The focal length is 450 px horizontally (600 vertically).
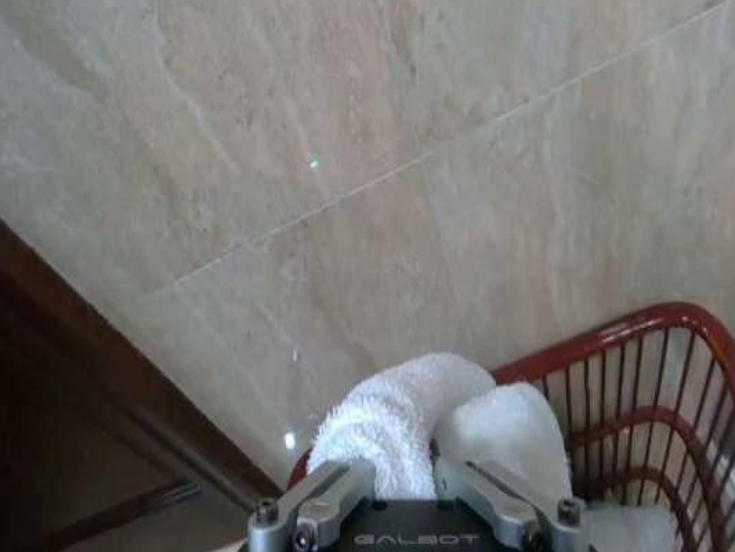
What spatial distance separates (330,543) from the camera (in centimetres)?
12.4

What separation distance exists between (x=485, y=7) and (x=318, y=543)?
0.807 ft

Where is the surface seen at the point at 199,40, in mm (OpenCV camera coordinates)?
(-98, -103, 267)

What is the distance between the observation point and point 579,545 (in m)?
0.119

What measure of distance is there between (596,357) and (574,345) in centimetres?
2.6

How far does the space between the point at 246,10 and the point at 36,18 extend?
0.115m

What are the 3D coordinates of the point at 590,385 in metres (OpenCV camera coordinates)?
(0.229, 0.084, 0.447)

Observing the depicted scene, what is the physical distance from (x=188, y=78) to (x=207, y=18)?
3.2 cm

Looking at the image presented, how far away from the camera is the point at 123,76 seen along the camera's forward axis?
10.85 inches

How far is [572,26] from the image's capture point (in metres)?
0.281

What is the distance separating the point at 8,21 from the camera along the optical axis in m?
0.255

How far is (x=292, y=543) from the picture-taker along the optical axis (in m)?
0.125

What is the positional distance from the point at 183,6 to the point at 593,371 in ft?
1.391

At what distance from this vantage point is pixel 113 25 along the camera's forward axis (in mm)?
259

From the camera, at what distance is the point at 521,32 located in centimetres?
28.1

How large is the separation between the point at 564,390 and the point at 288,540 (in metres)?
0.392

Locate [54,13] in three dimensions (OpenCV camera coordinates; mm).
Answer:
(-173, -108, 254)

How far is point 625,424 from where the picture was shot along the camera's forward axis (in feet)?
1.530
